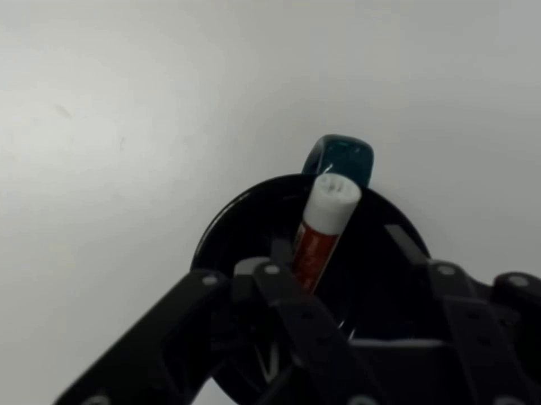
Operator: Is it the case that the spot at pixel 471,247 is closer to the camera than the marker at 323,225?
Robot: no
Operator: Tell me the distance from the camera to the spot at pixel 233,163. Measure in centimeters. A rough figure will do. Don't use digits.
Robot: twenty-six centimetres
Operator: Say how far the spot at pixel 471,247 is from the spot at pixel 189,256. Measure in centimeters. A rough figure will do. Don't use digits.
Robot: eighteen centimetres
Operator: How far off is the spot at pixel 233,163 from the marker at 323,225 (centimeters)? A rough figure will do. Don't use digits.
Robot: eleven centimetres
